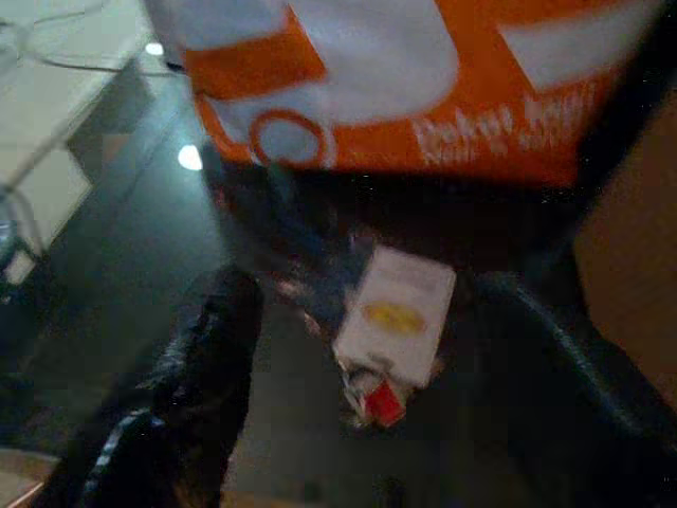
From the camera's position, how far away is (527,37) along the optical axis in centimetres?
20.7

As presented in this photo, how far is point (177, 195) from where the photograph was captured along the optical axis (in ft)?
1.022

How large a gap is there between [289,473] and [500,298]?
0.162 metres

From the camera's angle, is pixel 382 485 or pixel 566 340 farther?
pixel 382 485

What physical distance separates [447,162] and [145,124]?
0.257m

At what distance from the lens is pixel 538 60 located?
0.704ft

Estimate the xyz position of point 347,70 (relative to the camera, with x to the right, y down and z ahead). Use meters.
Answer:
(0.005, -0.098, 0.235)

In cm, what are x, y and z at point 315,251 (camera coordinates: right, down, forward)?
(-1.4, 0.2, 27.6)

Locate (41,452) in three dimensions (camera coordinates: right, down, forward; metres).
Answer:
(-0.145, 0.100, 0.210)

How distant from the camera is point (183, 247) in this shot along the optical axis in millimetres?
283

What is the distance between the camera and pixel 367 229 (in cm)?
28.7

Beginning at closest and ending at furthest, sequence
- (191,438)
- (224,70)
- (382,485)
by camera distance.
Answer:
(191,438), (382,485), (224,70)

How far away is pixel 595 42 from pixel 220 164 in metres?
0.250

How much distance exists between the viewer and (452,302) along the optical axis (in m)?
0.247

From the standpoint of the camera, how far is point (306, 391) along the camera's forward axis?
222mm

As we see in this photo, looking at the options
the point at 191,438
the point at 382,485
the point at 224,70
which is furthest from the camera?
the point at 224,70

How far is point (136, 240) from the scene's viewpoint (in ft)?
0.941

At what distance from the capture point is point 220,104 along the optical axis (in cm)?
27.6

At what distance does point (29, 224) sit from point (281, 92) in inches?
8.13

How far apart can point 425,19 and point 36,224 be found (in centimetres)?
29.0

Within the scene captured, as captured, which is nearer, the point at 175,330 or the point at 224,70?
the point at 175,330

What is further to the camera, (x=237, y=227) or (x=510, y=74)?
(x=237, y=227)
